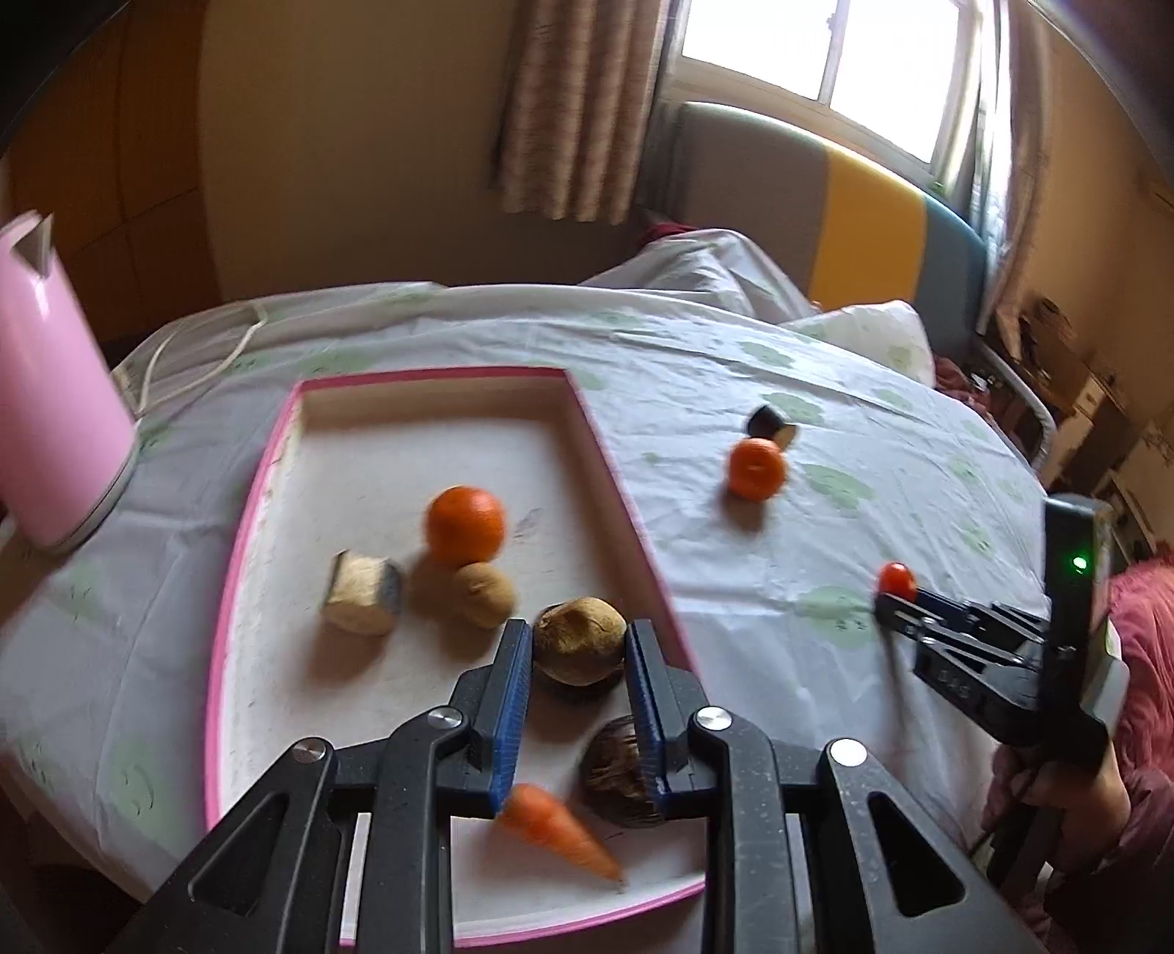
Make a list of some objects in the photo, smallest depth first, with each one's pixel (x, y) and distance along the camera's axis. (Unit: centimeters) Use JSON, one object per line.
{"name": "orange carrot", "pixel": [530, 812], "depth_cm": 12.7}
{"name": "dark mushroom", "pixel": [611, 781], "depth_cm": 13.6}
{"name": "yam piece", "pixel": [364, 595], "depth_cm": 16.2}
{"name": "orange fruit", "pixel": [464, 525], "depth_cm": 19.1}
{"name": "white pink tray", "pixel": [356, 462], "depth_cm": 24.8}
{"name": "orange fruit", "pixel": [757, 470], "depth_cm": 26.4}
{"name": "yam piece", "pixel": [766, 423], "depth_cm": 30.2}
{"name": "upholstered headboard", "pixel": [845, 228], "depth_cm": 84.4}

